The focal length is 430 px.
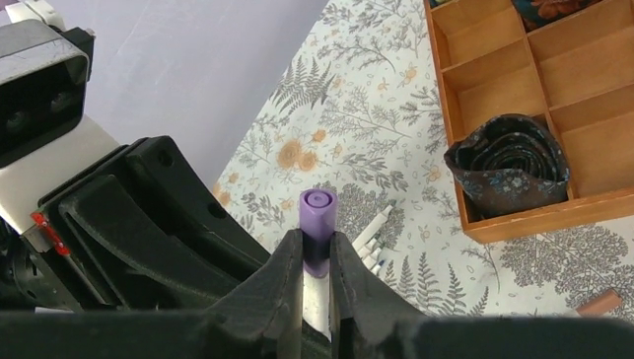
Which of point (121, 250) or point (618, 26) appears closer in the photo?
point (121, 250)

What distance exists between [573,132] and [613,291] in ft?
0.466

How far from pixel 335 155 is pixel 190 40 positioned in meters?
0.284

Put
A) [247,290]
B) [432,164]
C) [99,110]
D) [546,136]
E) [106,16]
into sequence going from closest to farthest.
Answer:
[247,290] < [546,136] < [432,164] < [106,16] < [99,110]

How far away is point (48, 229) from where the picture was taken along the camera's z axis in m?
0.157

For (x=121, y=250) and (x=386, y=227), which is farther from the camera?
(x=386, y=227)

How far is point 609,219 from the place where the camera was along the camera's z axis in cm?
34.6

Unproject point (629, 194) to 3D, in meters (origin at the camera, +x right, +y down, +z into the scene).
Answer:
(0.224, 0.011, 0.303)

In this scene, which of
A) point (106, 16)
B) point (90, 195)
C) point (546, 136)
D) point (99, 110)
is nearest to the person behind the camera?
point (90, 195)

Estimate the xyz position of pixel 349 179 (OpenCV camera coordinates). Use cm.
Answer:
(4.0, 0.0, 53.2)

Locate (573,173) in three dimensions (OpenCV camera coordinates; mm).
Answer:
(224, -5, 371)

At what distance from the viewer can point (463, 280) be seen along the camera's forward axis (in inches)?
15.81

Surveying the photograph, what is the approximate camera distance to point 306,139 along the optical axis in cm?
60.6

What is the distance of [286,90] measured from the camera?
2.213 ft

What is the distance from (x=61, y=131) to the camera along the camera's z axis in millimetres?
175

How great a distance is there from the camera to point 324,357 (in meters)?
0.169

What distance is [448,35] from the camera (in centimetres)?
50.2

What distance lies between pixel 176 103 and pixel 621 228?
23.14 inches

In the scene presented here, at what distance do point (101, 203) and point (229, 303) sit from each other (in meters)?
0.100

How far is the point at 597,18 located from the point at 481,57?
99 mm

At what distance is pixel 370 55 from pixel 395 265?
0.292 m

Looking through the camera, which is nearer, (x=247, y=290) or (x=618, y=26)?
(x=247, y=290)

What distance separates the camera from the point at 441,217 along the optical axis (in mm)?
438
